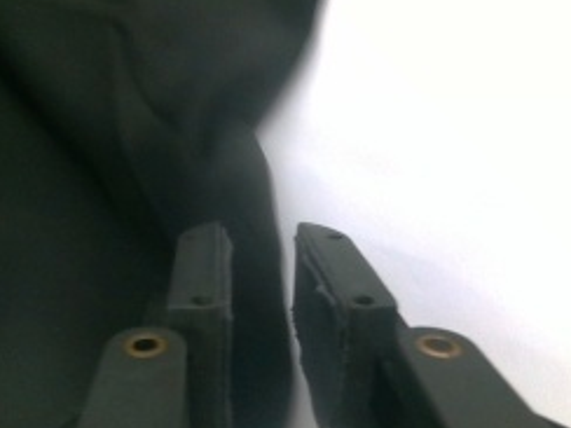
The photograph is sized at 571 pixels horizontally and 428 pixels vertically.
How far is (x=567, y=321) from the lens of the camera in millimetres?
135

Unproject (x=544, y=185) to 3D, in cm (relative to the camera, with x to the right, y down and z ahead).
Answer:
(7.2, -0.8, 15.6)

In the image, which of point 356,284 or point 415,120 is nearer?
point 356,284

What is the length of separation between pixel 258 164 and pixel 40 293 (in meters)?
0.06

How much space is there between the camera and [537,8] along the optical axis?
0.651ft

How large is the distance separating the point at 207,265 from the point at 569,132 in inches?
5.27

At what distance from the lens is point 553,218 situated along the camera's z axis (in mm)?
151

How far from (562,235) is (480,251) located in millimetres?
24

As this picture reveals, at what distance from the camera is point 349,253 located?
9.1 centimetres

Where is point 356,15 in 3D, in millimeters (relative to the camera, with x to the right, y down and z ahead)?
(24, -70, 188)

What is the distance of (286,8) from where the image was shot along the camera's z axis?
0.17 metres

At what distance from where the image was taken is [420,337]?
0.07 meters

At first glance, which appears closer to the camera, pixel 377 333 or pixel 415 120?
pixel 377 333

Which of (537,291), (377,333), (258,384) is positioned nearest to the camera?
(377,333)

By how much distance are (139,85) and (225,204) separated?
0.179 ft

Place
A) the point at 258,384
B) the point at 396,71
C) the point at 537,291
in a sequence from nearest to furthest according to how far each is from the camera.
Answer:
the point at 258,384 → the point at 537,291 → the point at 396,71

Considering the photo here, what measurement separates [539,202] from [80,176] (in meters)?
0.13

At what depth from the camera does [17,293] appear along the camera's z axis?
0.12m

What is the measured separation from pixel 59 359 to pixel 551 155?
148mm

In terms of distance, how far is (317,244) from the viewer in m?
0.09

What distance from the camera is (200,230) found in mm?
98

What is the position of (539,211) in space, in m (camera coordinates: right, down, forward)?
(0.069, 0.000, 0.151)

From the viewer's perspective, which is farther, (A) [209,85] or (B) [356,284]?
(A) [209,85]
